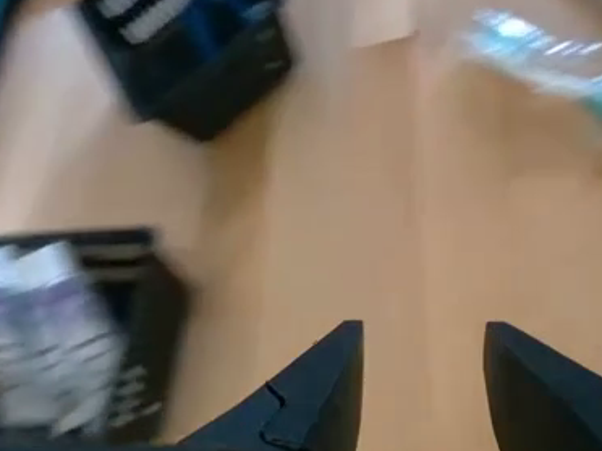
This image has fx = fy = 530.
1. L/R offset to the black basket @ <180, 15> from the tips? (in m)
Left by 0.156 metres
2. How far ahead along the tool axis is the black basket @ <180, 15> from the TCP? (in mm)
Approximately 329 millimetres
